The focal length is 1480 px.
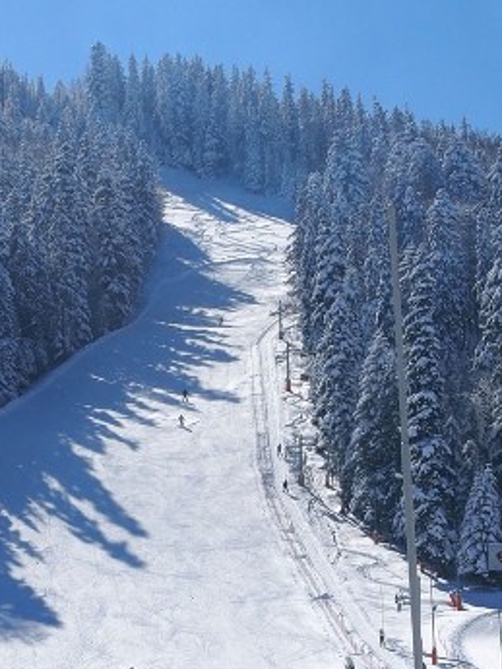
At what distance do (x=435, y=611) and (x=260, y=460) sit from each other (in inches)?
963

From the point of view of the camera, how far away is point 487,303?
68703 mm

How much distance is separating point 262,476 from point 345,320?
416 inches

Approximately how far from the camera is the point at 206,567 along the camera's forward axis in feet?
196

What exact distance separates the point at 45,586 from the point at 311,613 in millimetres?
11333

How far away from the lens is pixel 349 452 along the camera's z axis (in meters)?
69.8

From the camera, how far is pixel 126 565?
60.1 metres

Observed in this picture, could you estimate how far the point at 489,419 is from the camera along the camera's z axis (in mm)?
67149

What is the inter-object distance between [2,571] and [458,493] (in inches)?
779

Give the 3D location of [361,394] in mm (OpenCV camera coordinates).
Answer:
(5151, 2839, 69595)

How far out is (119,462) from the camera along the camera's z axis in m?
77.1

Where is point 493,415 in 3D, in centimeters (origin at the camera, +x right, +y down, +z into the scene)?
(1079, 367, 6660)

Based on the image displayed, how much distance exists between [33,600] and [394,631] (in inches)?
558

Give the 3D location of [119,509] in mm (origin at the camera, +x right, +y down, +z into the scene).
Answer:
(-6150, 8153, 68705)

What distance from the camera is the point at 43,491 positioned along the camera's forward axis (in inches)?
2827

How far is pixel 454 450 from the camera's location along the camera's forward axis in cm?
6573

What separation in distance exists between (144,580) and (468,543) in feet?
43.8

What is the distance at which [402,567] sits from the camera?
205 ft
